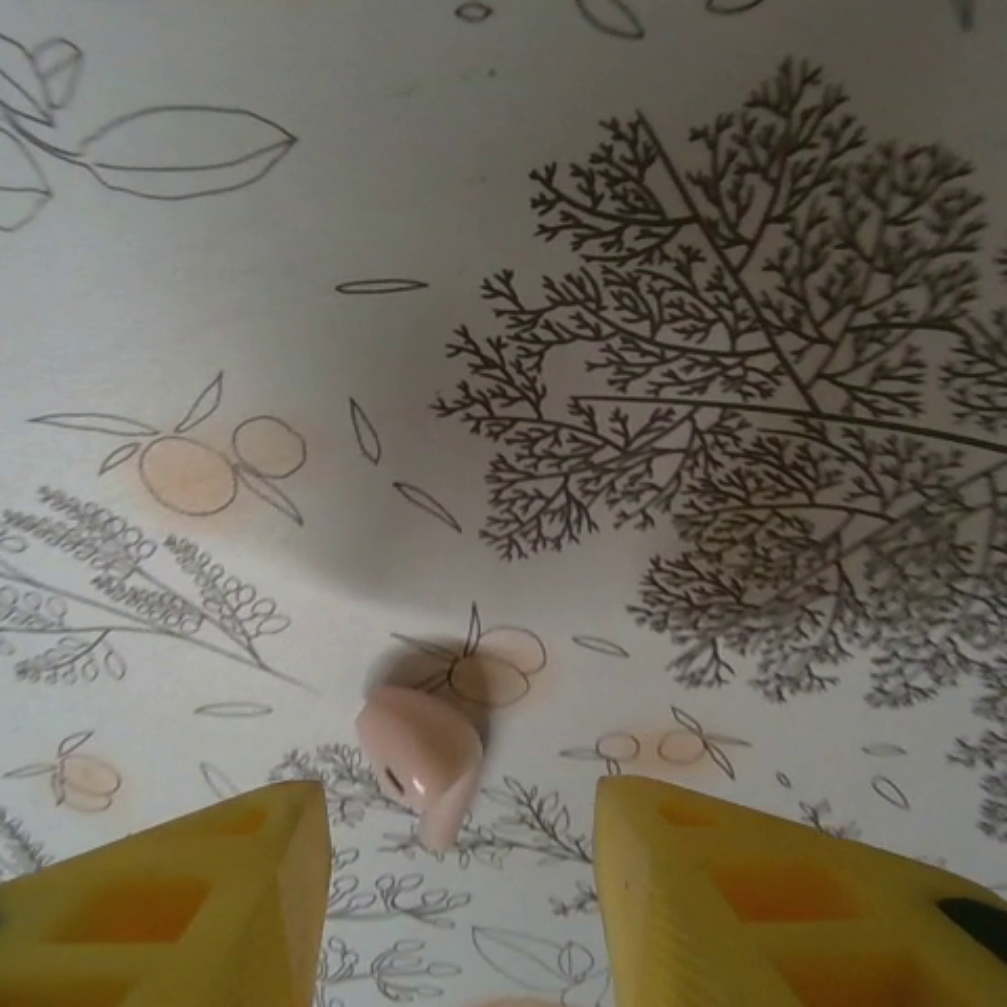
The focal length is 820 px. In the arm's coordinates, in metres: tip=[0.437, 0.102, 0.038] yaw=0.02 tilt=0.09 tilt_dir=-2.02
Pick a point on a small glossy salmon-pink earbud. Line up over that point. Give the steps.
Small glossy salmon-pink earbud: pixel (424, 750)
Where the gripper would land: (464, 704)
Offset right in the image ≈ -0.005 m
Offset up in the image ≈ -0.004 m
Image right, in the arm's axes = (cos(yaw), sin(yaw)) = (cos(0.02), sin(0.02)) = (1.000, 0.020)
Image up, in the arm's axes = (-sin(yaw), cos(yaw)) = (-0.020, 1.000)
Move = offset right × image right + offset up × image up = -0.005 × (1.000, 0.020) + (-0.004) × (-0.020, 1.000) = (-0.005, -0.004) m
Goal = tip + move = (0.437, 0.102) + (-0.005, -0.004) = (0.432, 0.098) m
Distance to move = √((-0.005)² + (-0.004)²) = 0.006 m
Already lined up (within 0.02 m)? 0.006 < 0.02, so yes
